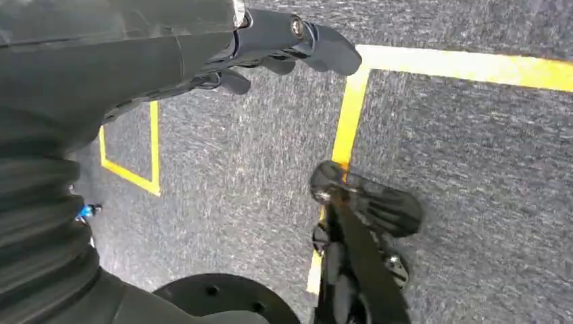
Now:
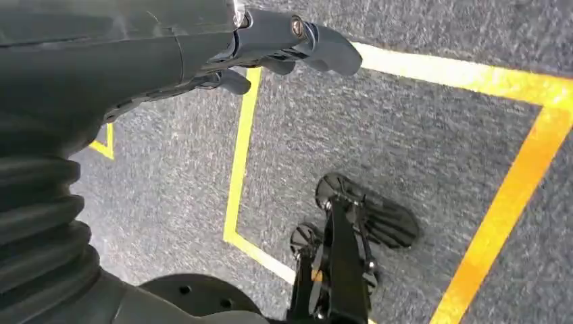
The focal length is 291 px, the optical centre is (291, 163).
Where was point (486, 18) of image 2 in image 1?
out of view
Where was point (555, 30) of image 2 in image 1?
out of view
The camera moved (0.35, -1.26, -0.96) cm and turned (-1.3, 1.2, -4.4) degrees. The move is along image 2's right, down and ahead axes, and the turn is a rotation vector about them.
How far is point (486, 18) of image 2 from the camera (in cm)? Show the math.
Same point in image 1: out of view, so can't triangulate
Depth by eye: about 16.9 cm
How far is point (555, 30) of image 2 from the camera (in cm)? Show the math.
Same point in image 1: out of view, so can't triangulate
Depth by eye: about 15.5 cm
